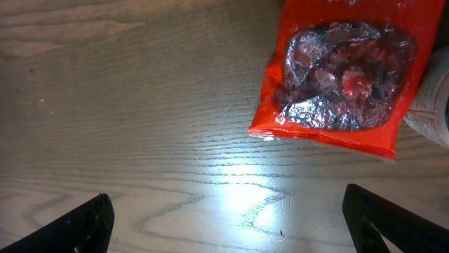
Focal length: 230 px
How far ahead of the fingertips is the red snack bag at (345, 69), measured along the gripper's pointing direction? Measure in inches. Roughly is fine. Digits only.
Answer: 3
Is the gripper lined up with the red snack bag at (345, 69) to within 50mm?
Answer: No.
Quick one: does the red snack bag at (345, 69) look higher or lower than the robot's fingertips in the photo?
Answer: Higher.
